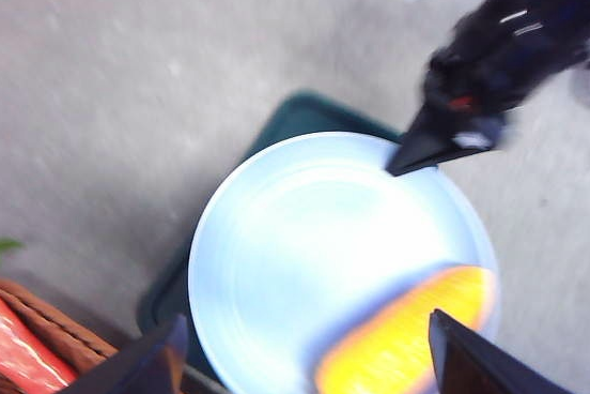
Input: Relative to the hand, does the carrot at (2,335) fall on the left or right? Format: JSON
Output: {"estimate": "left"}
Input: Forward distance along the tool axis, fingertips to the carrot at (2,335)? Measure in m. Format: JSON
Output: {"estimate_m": 0.17}
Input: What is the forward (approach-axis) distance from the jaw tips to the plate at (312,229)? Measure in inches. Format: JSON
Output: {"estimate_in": 8}
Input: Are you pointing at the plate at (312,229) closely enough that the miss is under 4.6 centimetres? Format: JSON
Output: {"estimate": false}
